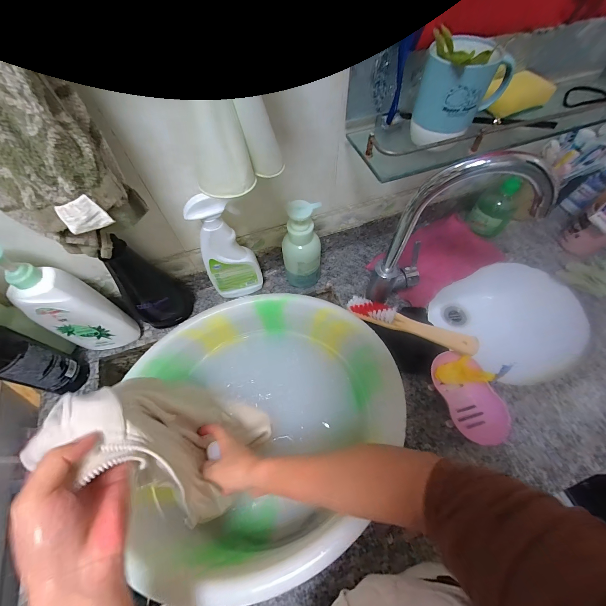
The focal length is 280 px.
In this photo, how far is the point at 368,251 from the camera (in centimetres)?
67.1

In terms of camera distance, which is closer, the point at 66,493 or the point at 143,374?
the point at 66,493

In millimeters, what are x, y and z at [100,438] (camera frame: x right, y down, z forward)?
(-178, 119, 246)

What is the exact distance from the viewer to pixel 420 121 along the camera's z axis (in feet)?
1.233

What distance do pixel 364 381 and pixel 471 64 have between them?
457mm

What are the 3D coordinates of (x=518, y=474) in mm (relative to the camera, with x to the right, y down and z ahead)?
(344, 274, 444)

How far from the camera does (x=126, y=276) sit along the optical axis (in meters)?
0.460

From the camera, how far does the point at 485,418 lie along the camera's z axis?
473mm

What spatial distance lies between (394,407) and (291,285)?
1.058 feet

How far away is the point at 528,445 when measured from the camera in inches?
18.28

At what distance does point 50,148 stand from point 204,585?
17.58 inches

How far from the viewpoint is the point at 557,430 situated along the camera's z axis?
476mm

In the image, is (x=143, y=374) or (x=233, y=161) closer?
(x=233, y=161)

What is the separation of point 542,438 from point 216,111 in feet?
2.163

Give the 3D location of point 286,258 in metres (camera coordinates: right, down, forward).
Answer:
(-0.034, -0.089, 0.562)

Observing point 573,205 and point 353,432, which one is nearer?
point 353,432

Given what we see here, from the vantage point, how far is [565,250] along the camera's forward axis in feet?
2.164

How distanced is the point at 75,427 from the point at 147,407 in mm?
92

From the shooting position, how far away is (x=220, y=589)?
0.294 m

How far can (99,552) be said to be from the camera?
0.201 m

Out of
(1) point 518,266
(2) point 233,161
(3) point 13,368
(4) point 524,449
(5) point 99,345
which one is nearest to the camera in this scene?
(2) point 233,161

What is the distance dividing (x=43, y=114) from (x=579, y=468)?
2.612 ft

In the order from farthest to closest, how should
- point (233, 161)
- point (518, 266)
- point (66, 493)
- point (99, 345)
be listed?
point (518, 266)
point (99, 345)
point (233, 161)
point (66, 493)
